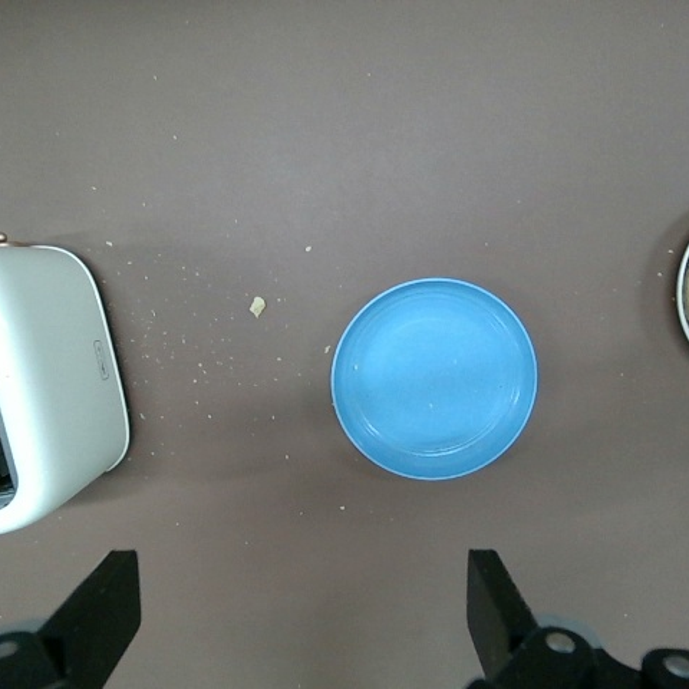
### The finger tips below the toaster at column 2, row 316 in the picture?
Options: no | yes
yes

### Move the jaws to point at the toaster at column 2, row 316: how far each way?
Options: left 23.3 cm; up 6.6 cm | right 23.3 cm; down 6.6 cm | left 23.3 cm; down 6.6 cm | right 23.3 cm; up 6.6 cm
left 23.3 cm; up 6.6 cm

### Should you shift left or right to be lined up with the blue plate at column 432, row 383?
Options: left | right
right

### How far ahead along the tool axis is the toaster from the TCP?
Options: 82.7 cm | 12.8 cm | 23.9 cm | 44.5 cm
23.9 cm

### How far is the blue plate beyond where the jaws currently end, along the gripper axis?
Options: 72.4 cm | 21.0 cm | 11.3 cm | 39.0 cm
39.0 cm

